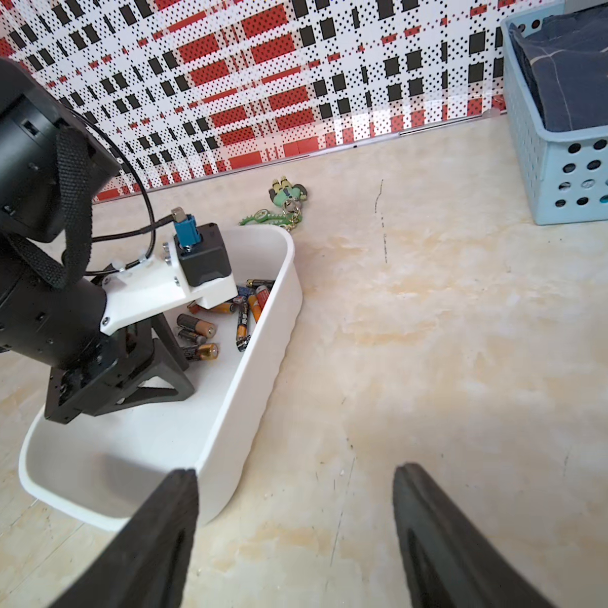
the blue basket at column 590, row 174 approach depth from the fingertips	8.2 inches.
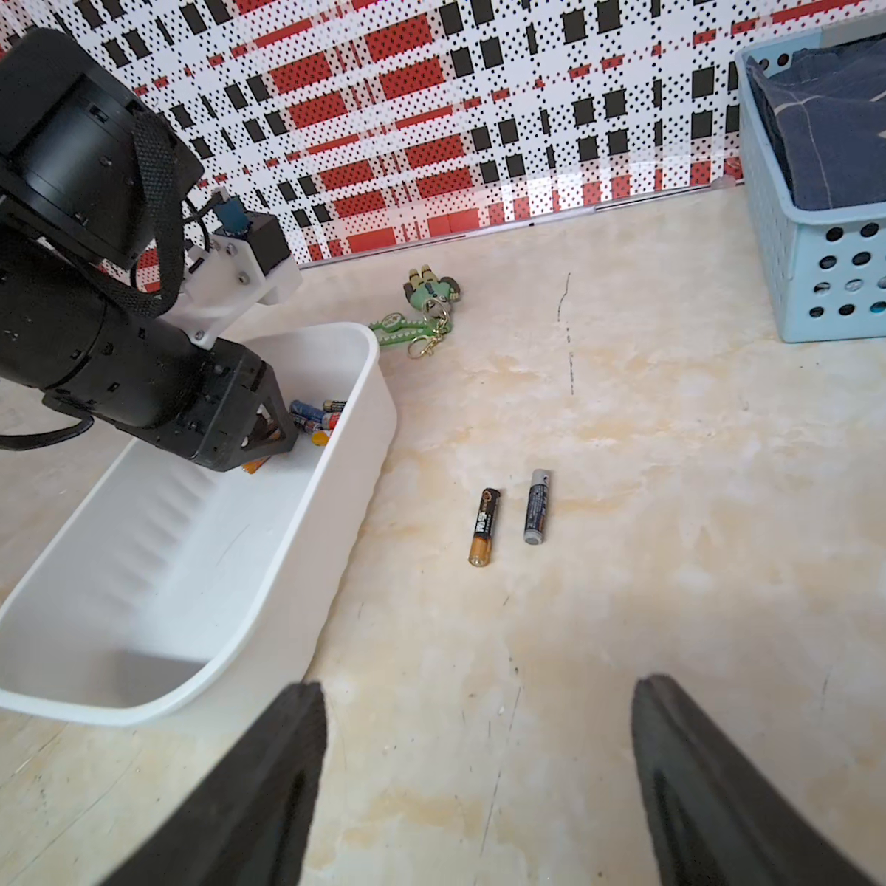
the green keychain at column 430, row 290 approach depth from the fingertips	15.5 inches.
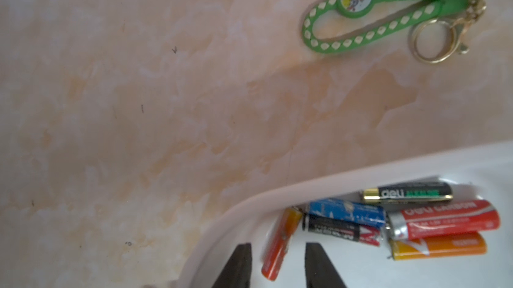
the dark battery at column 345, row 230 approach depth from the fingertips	0.7 inches.
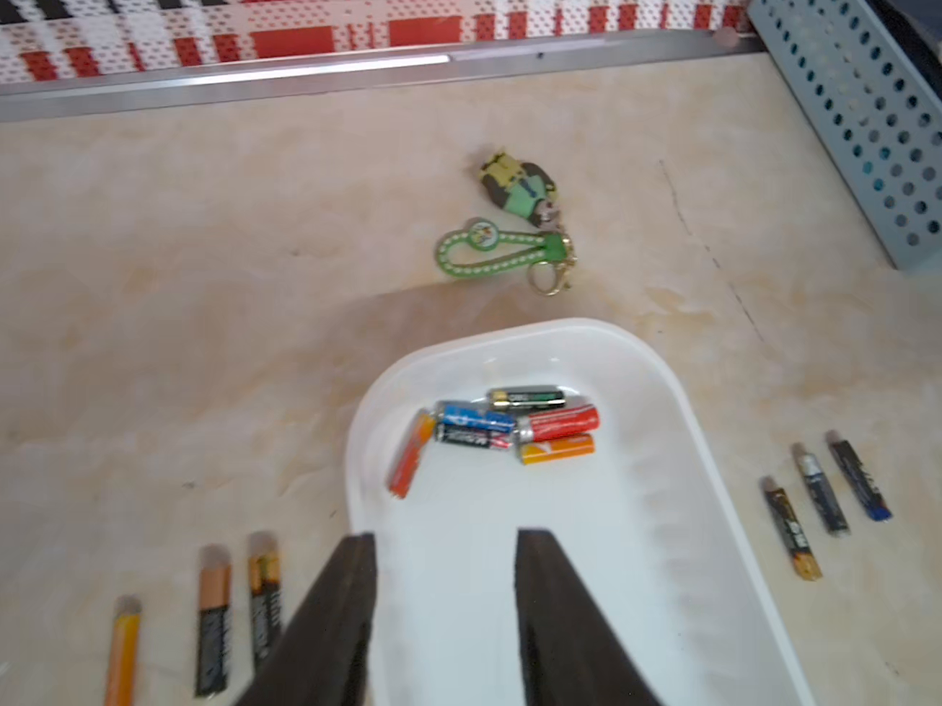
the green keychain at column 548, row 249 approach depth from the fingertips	9.7 inches.
